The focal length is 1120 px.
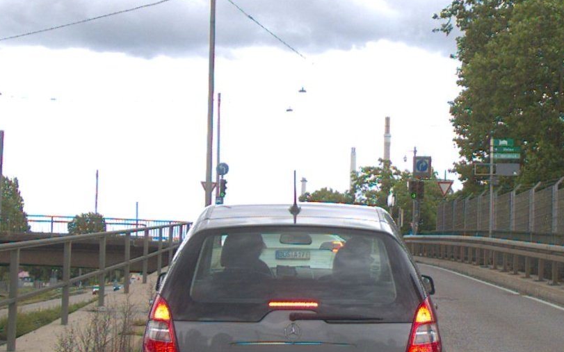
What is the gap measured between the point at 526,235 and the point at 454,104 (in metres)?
14.8

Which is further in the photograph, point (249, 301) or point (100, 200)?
point (100, 200)

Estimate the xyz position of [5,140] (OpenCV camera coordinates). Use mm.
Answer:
(-19561, -2396, 80776)

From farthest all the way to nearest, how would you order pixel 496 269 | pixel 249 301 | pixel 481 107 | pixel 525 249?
pixel 481 107 → pixel 496 269 → pixel 525 249 → pixel 249 301

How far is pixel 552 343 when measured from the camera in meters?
13.6

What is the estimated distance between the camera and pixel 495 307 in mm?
18903

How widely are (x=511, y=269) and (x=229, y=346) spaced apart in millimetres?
24793

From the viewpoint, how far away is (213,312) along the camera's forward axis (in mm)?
5872

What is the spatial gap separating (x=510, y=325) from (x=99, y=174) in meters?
42.6

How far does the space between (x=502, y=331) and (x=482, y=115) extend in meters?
27.5

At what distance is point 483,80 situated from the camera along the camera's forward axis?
36.3 m

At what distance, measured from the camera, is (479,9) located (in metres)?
46.8

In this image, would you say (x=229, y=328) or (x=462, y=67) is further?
(x=462, y=67)

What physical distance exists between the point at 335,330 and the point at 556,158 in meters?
32.1

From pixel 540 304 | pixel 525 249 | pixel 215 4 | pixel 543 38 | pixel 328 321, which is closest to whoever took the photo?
pixel 328 321

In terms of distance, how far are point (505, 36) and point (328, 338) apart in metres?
33.4

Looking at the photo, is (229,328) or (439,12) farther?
(439,12)

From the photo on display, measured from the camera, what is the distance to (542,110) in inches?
1449

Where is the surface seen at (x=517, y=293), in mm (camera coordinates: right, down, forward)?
(4826, 2295, 22699)

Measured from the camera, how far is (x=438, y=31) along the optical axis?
145ft

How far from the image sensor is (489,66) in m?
40.2

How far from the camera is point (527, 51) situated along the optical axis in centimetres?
3642

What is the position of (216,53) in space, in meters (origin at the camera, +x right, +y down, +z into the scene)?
(-2.96, -5.30, 51.41)
